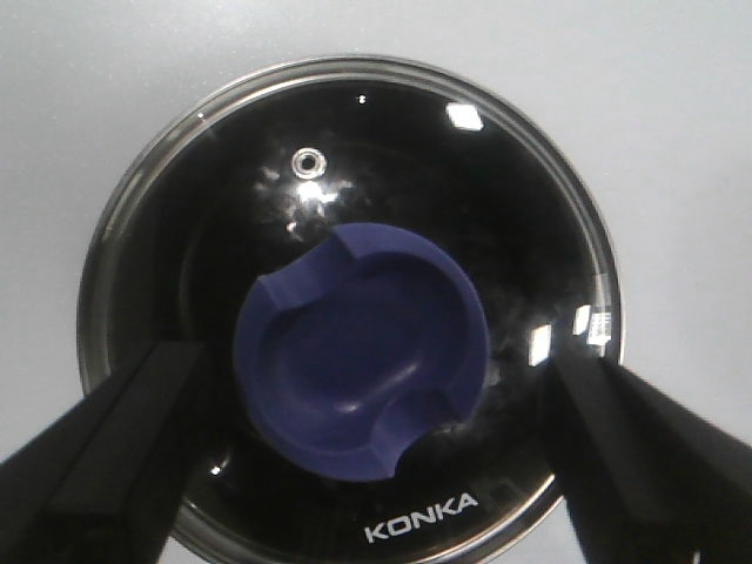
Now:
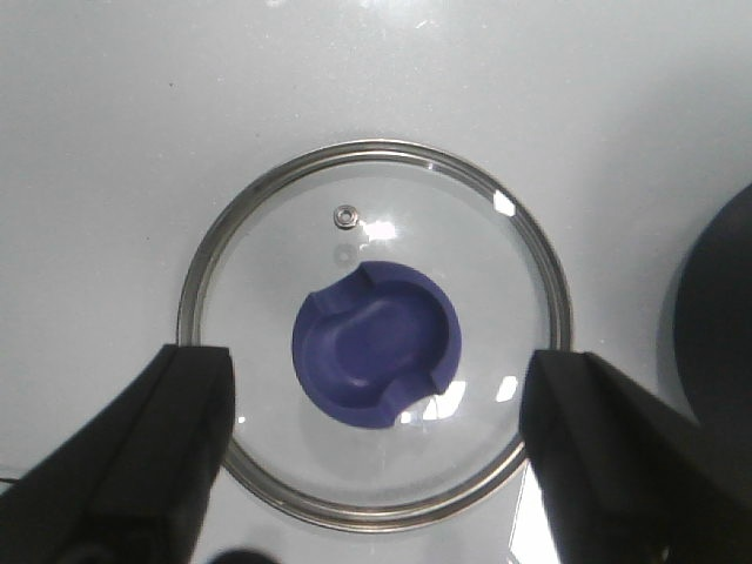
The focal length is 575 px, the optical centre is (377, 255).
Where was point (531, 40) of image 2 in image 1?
out of view
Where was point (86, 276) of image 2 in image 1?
out of view
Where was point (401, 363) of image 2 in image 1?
moved
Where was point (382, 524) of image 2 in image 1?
out of view
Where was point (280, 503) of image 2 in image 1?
out of view
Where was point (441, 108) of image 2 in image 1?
out of view
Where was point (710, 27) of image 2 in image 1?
[148, 36]
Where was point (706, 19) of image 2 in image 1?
[142, 28]
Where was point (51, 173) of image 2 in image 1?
out of view
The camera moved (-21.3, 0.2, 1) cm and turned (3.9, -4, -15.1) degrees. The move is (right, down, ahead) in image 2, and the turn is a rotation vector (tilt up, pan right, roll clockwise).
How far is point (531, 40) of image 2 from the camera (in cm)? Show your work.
Same point in image 1: out of view, so can't triangulate
Depth ≈ 26.8 cm
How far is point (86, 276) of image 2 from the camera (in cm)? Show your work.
Same point in image 1: out of view, so can't triangulate
Depth ≈ 26.2 cm
